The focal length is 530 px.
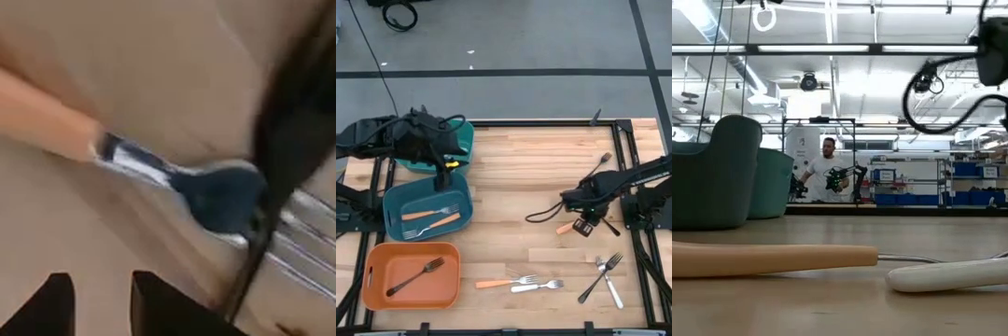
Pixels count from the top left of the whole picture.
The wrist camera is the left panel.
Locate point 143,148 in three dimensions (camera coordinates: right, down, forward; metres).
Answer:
(-0.007, -0.005, 0.139)

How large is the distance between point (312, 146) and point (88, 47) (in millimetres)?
63

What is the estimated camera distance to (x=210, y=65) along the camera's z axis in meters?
0.133

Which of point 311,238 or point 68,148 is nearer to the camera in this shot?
point 68,148

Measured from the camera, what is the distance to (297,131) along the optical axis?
0.467 feet

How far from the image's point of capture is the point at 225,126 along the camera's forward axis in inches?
5.54

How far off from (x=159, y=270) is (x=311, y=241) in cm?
4.4

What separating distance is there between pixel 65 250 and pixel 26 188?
0.023 m

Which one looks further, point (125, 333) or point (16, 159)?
point (125, 333)

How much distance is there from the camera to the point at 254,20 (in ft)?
0.428

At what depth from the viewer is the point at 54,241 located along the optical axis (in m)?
0.147

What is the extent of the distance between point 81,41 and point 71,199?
43mm

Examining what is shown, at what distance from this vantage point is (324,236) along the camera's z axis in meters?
0.160

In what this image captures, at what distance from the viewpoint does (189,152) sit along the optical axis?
142 mm

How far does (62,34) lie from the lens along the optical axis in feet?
0.404

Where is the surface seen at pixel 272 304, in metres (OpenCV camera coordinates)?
(0.031, 0.042, 0.169)

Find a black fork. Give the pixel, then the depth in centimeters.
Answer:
(320, 70), 13.8 centimeters
